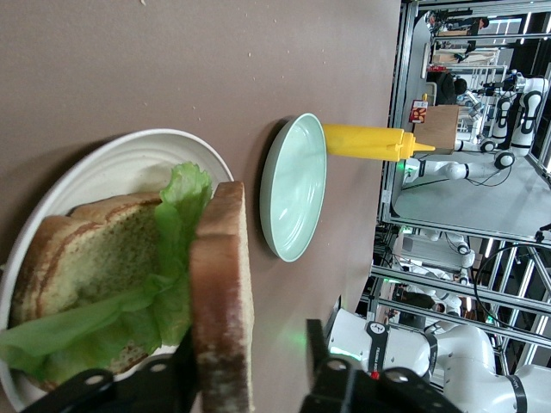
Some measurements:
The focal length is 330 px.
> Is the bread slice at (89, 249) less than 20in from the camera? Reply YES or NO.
YES
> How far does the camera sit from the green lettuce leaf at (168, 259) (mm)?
213mm
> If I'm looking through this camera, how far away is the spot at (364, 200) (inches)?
44.4in
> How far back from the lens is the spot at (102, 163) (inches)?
7.5in
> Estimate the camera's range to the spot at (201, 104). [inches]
11.0in
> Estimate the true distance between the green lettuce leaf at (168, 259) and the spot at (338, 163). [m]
0.567m
